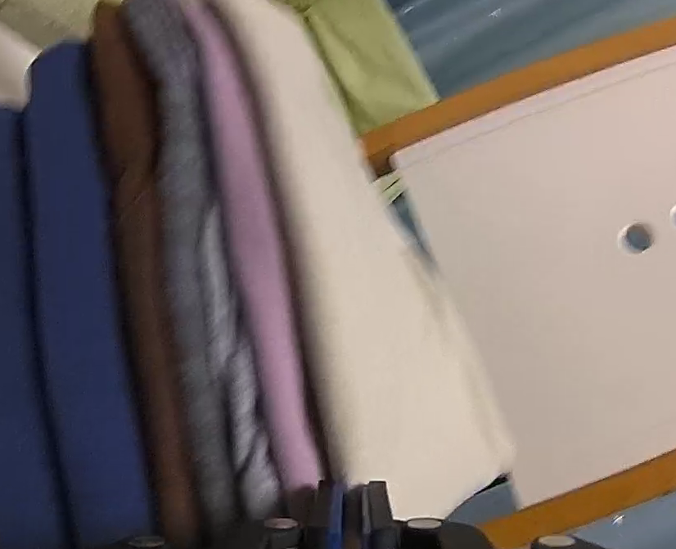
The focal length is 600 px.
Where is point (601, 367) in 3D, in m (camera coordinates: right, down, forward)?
(0.195, 0.065, 0.419)

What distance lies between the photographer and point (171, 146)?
0.655 ft

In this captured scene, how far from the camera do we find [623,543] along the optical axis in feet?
3.295

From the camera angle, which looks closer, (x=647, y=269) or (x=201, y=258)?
(x=201, y=258)

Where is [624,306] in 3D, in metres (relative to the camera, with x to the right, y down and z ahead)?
(0.215, 0.020, 0.425)

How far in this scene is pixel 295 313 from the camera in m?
0.177

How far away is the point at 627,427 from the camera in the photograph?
399 millimetres

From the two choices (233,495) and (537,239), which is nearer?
(233,495)

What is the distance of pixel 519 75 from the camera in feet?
1.631

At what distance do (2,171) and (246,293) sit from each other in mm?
142

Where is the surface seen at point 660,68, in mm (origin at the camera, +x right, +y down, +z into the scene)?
(278, -189, 462)

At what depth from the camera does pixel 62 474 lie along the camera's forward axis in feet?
0.621

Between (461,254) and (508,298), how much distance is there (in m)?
0.052

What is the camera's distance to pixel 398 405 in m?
0.187

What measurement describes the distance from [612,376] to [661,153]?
189 mm

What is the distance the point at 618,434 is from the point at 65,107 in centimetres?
40.2

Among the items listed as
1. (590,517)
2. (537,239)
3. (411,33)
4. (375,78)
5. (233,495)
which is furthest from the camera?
(411,33)

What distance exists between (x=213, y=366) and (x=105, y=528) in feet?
0.207

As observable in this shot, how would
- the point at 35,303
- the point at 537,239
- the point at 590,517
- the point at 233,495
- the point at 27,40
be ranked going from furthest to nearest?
the point at 27,40 > the point at 537,239 > the point at 590,517 > the point at 35,303 > the point at 233,495

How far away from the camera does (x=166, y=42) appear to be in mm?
213

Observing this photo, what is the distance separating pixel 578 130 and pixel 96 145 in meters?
0.392

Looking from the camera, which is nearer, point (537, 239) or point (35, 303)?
point (35, 303)

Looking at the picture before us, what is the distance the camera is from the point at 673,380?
396 millimetres
